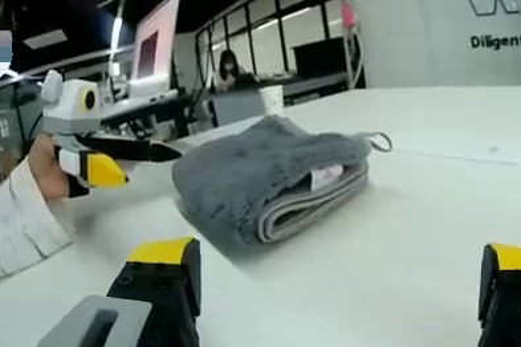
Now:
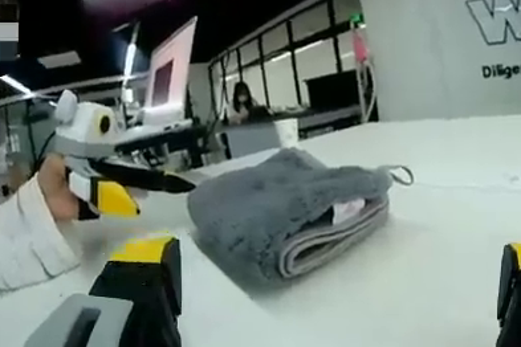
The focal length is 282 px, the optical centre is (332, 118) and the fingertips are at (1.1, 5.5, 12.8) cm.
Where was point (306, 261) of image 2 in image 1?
[284, 227]
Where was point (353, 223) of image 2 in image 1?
[331, 189]
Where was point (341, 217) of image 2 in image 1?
[319, 183]
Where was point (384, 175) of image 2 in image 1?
[362, 142]
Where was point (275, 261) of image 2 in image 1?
[254, 227]
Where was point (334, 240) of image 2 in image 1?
[312, 206]
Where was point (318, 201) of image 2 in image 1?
[296, 168]
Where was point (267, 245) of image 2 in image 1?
[246, 211]
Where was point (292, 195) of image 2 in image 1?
[272, 162]
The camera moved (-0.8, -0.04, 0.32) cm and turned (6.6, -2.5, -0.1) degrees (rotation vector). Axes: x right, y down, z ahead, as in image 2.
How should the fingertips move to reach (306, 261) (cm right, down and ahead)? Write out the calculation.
Match in image 1: (284, 227)
Lens distortion: too large to triangulate
Estimated depth ≈ 19.2 cm
Right of the camera ≈ -1.9 cm
Down from the camera ≈ 10.8 cm
Offset = (right, down, depth) − fingertips = (-1.9, 10.8, 19.2) − (1.1, 5.5, 12.8) = (-3.0, 5.3, 6.4) cm
Is that point where the fingertips would close? no
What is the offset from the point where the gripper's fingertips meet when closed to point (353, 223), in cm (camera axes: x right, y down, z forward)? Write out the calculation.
Match in image 1: (331, 189)
Lens distortion: small
Without the rotation = (331, 189) rotated by (-6.6, 2.5, 0.1) degrees = (343, 225)
Shift in x = 343 − 353 = -10 px
Pixels from centre = 343 − 332 = 11 px
Depth = (focal length × move right − pixels from centre × move ahead) ÷ shift = (282 × (-0.8) − 11 × 0.32) ÷ (-10) = (-225.6 − 3.52) ÷ (-10) = -229.12 ÷ (-10) = 22.9 cm
Right of the camera ≈ 1.8 cm
Down from the camera ≈ 9.0 cm
Offset = (right, down, depth) − fingertips = (1.8, 9.0, 22.9) − (1.1, 5.5, 12.8) = (0.7, 3.5, 10.1) cm
Is that point where the fingertips would close? no
